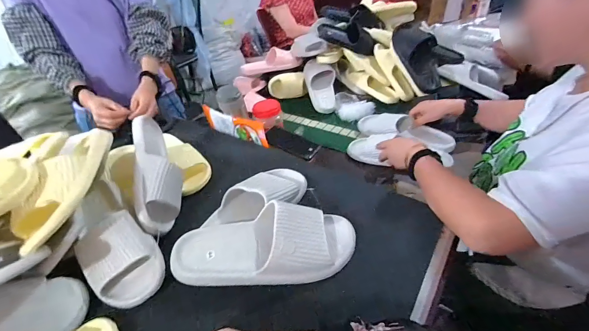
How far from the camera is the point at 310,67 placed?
109.8cm

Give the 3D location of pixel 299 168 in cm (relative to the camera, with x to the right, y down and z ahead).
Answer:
(1.3, 0.8, 71.5)

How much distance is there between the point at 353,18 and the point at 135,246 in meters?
1.13

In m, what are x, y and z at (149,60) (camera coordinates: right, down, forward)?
(-0.462, -0.335, 0.912)

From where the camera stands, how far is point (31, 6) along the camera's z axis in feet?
2.62

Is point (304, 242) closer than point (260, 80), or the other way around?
point (304, 242)

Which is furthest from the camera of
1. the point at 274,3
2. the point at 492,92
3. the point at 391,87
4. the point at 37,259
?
the point at 274,3

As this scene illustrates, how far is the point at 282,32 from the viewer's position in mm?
1967

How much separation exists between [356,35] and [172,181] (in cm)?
98.5

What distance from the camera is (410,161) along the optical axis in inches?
24.92

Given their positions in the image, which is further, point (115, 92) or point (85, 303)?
point (115, 92)

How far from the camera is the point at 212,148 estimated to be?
780mm

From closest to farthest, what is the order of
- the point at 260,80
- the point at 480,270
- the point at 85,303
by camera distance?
1. the point at 85,303
2. the point at 480,270
3. the point at 260,80

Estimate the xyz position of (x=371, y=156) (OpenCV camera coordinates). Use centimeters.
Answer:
(21.5, -2.7, 80.4)

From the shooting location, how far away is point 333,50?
1160mm

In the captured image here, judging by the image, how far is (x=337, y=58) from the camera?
1145 mm

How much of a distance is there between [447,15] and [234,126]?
2.05 metres

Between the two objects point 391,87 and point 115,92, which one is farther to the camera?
point 391,87

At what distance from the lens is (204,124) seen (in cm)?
91.4

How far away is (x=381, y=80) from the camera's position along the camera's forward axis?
1.10 meters

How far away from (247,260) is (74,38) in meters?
0.89

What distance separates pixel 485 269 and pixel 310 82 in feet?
2.62

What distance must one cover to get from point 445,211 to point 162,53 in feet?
3.04
